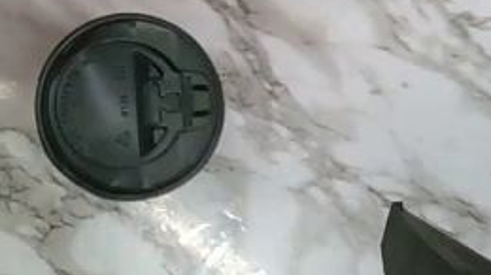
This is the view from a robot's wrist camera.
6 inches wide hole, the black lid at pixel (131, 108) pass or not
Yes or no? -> yes
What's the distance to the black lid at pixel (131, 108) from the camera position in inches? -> about 13.6 inches
